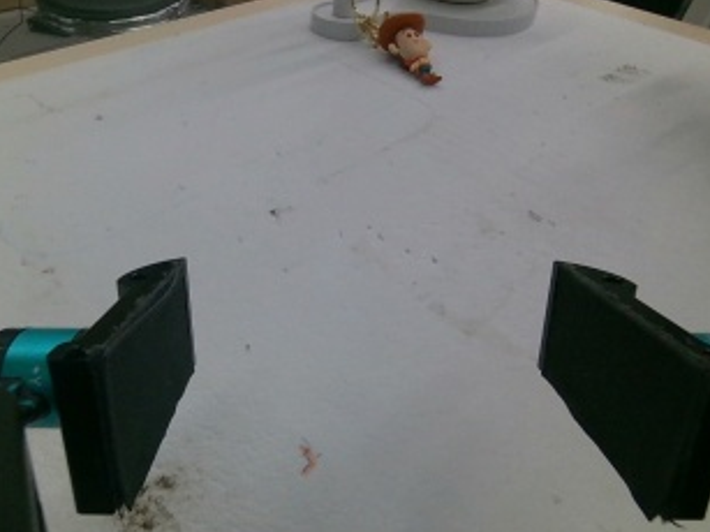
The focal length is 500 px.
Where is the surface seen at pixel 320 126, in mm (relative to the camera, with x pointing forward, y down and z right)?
(340, -95, -24)

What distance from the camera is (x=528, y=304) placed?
0.24 meters

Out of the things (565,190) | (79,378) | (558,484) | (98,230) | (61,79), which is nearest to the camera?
(79,378)

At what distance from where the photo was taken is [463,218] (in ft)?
0.93

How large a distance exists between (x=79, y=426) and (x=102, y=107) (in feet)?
1.07

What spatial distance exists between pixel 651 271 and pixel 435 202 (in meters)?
0.12

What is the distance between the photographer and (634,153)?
0.35 metres

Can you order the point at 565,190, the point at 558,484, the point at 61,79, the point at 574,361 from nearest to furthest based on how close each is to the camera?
the point at 574,361 < the point at 558,484 < the point at 565,190 < the point at 61,79

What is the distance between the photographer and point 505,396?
20.6 cm

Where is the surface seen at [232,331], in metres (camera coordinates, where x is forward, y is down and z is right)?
(0.214, 0.028, -0.053)

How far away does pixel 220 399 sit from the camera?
0.19 metres

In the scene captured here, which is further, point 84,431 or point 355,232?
point 355,232

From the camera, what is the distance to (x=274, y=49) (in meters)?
0.42

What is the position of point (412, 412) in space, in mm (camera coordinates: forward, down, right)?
(196, 57, 22)

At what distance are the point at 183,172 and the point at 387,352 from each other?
0.542ft

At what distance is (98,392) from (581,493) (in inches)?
6.87

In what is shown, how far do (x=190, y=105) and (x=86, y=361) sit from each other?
0.32 m

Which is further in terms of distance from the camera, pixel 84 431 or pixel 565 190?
pixel 565 190

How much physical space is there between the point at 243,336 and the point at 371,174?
0.14m

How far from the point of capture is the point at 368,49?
43.7 centimetres

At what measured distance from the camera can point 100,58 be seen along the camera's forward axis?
1.260ft

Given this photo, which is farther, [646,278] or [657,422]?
[646,278]

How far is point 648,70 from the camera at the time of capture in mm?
456
